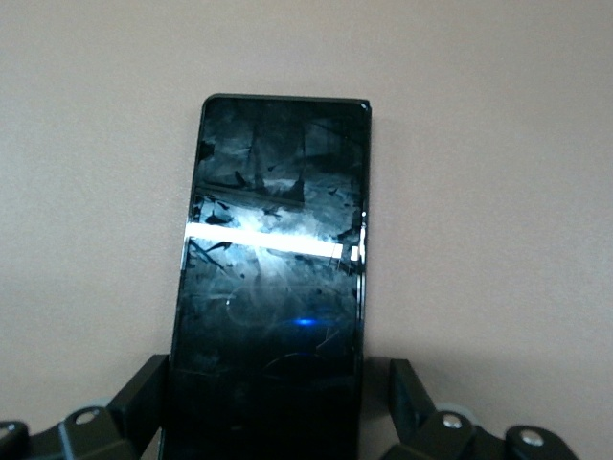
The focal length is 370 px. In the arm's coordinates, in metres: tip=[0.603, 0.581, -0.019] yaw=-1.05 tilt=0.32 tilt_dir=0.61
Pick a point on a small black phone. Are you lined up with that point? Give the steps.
Small black phone: pixel (264, 374)
Where the gripper would land: (284, 366)
Gap right in the picture ≈ -0.005 m
Gap up in the picture ≈ 0.001 m
Picture right, in the arm's axes = (cos(yaw), sin(yaw)) = (cos(-1.05), sin(-1.05)) = (0.498, -0.867)
Picture up, in the arm's axes = (-sin(yaw), cos(yaw)) = (0.867, 0.498)
Move = gap right × picture right + gap up × picture up = -0.005 × (0.498, -0.867) + 0.001 × (0.867, 0.498) = (-0.002, 0.005) m
New position = tip + move = (0.603, 0.581) + (-0.002, 0.005) = (0.601, 0.586) m
Length of the move = √((-0.002)² + 0.005²) = 0.005 m
Lined up (within 0.02 m)? 0.005 < 0.02, so yes
